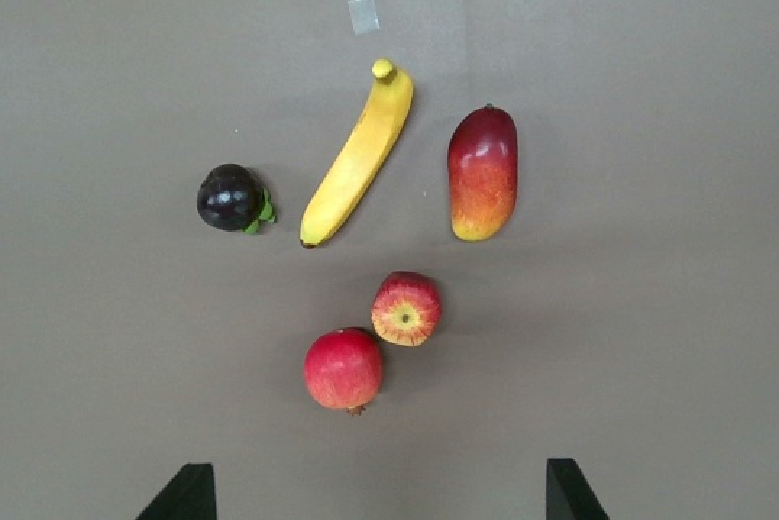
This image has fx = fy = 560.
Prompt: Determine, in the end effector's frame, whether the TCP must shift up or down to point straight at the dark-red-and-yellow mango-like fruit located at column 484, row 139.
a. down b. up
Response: b

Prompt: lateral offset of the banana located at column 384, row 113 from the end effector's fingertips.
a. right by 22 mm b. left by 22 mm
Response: b

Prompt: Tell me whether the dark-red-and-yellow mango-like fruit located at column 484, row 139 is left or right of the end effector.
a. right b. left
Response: a

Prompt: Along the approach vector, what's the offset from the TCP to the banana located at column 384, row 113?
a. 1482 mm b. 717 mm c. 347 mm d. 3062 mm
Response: c

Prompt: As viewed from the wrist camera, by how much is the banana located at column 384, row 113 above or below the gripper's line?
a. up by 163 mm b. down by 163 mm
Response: a

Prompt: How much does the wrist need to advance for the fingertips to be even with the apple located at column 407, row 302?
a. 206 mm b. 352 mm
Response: b

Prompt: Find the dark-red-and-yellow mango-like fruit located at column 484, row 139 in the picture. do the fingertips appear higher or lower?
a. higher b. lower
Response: b

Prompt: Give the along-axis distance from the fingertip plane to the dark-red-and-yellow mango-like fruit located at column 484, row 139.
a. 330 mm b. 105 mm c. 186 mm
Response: a

